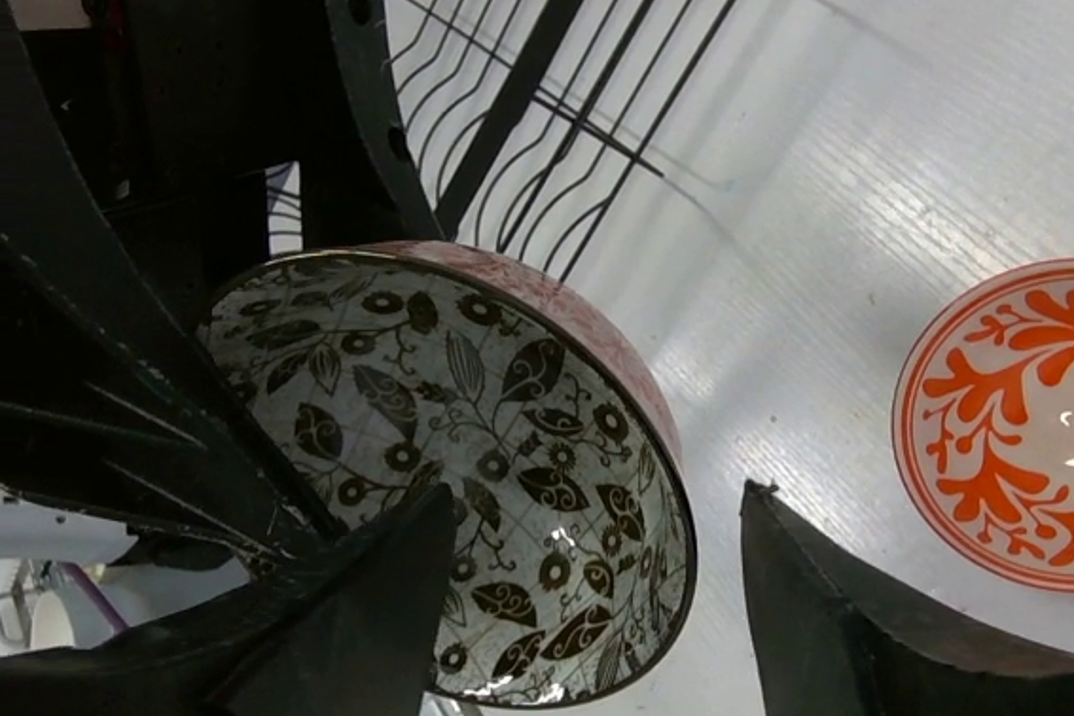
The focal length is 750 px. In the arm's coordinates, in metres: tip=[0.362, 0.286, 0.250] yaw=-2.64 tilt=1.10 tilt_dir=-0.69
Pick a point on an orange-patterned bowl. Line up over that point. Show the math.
Orange-patterned bowl: at (1061, 425)
Going straight down, the gripper lands at: (660, 501)
Offset right in the picture ≈ 0.060 m
Offset up in the picture ≈ 0.029 m
Picture right, in the arm's axes = (cos(yaw), sin(yaw)) = (cos(-2.64), sin(-2.64)) = (-0.877, -0.481)
Picture up, in the arm's axes = (-sin(yaw), cos(yaw)) = (0.481, -0.877)
Move = offset right × picture right + offset up × picture up = 0.060 × (-0.877, -0.481) + 0.029 × (0.481, -0.877) = (-0.039, -0.054) m
Goal = tip + move = (0.362, 0.286) + (-0.039, -0.054) = (0.323, 0.232) m
Length of the move = √((-0.039)² + (-0.054)²) = 0.067 m
Lined up before moving (within 0.02 m)? 0.067 ≥ 0.02, so no
